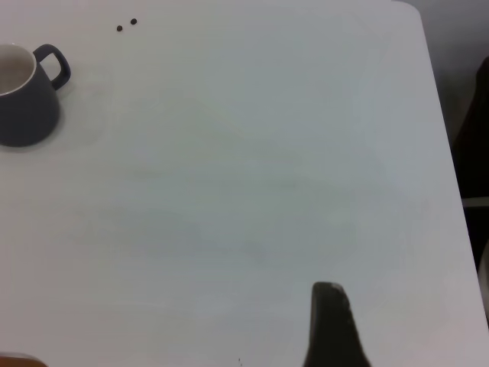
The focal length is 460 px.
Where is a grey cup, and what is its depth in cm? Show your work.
Location: (27, 107)
Edge pixels: (35, 50), (35, 143)
Apparent size = 143 − 50 = 93 px
Physical size ≈ 10.5 cm
Distance from the camera = focal length × physical size ÷ apparent size = 460 × 10.5 ÷ 93 = 51.9 cm
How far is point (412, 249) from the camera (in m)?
0.496
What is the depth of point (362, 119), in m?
0.580
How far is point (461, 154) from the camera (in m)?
0.756
